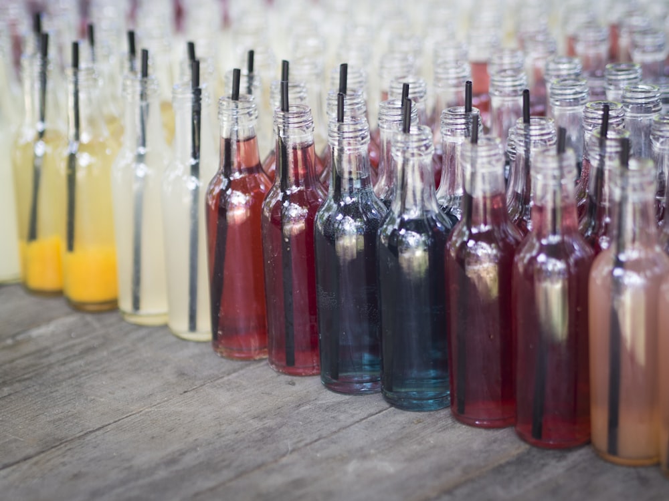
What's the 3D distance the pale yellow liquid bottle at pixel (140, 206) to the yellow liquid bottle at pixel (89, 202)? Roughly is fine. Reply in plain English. Close to 2 inches.
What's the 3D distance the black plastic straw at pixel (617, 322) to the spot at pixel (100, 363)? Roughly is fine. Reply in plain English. Close to 16 inches.
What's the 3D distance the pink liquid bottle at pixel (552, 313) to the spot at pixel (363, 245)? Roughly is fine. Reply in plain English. Close to 6 inches.
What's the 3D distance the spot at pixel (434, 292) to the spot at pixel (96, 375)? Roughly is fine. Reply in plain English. Close to 11 inches.
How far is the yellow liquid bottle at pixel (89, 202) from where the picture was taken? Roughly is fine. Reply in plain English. 48 inches, roughly.
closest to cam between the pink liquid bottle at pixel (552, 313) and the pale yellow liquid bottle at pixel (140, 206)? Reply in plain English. Pretty sure it's the pink liquid bottle.
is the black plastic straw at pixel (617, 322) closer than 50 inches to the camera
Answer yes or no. yes
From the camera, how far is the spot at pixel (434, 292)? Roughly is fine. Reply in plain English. Estimated at 40 inches.
